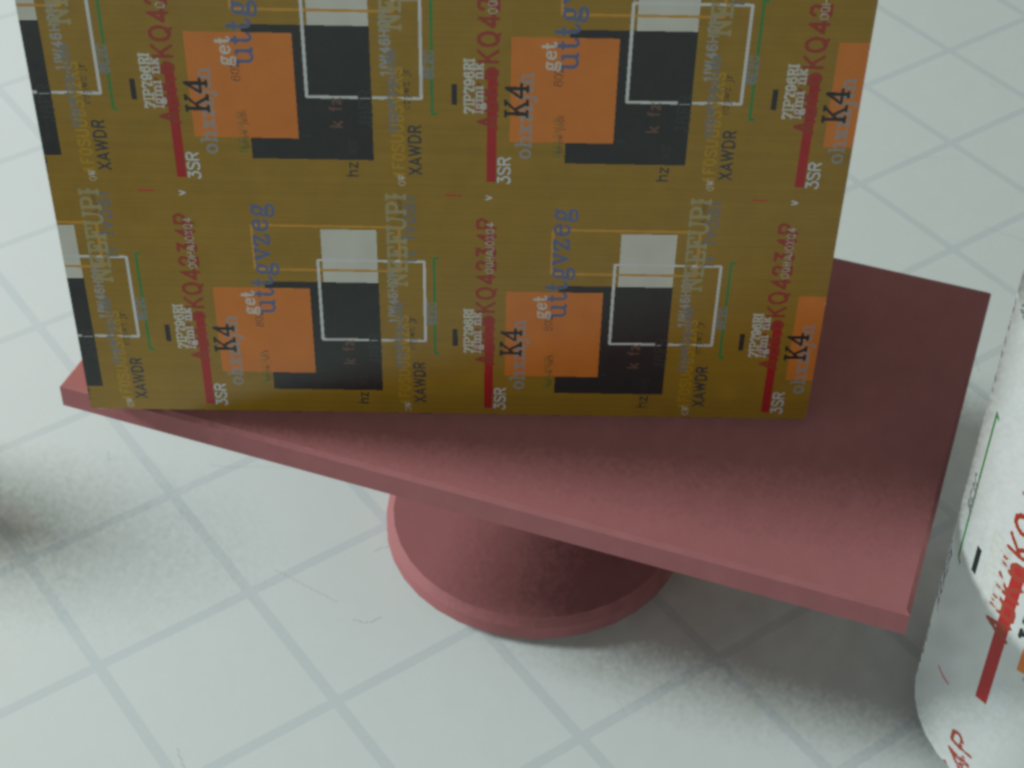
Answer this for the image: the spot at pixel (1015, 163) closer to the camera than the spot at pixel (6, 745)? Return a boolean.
false
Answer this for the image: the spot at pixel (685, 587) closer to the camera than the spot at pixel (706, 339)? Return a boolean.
false
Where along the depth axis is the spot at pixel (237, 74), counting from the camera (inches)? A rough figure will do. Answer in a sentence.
The range from the camera to the spot at pixel (237, 74) is 14 in.
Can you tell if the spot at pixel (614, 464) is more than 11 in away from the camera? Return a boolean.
true
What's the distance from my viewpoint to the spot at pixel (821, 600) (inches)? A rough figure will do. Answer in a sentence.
Looking through the camera, the spot at pixel (821, 600) is about 15 in away.
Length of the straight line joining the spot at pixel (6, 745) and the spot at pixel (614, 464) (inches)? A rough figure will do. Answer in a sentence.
The 3D distance between the spot at pixel (6, 745) and the spot at pixel (614, 464) comes to 6 in.
